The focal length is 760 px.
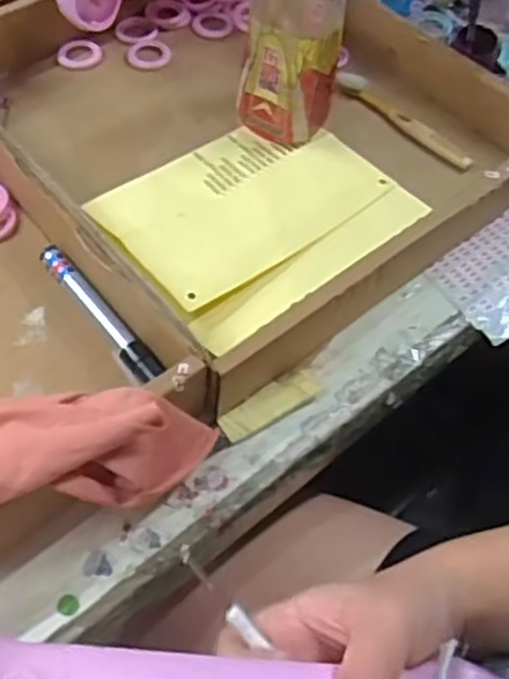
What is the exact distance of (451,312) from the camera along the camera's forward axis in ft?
1.746

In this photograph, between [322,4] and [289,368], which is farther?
[322,4]

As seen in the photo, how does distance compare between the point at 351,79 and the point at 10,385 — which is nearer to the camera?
the point at 10,385

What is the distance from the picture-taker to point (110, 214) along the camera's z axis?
1.698 feet

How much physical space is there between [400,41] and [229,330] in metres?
0.327

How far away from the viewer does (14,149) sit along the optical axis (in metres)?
0.505

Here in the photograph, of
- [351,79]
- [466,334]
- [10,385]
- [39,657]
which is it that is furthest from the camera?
[351,79]

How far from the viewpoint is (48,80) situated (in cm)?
62.4

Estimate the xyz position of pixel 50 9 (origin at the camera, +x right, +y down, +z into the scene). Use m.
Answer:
(-0.167, -0.269, 0.601)

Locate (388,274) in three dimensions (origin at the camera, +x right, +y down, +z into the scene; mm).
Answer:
(88, -43, 505)

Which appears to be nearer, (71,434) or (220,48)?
(71,434)

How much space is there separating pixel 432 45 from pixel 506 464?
640mm

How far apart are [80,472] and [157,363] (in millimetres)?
101

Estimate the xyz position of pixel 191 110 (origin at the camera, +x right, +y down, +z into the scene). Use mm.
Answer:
(-51, -185, 604)

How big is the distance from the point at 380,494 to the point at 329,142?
61.4cm

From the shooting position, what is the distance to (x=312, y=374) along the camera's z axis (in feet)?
1.632

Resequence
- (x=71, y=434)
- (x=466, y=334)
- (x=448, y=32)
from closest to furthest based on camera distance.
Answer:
(x=71, y=434) → (x=466, y=334) → (x=448, y=32)

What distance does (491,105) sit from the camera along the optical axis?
598 millimetres

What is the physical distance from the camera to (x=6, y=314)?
497 millimetres

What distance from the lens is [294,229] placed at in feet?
1.798

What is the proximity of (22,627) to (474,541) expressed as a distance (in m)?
0.236

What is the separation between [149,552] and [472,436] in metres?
0.716

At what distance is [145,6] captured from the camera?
667 millimetres
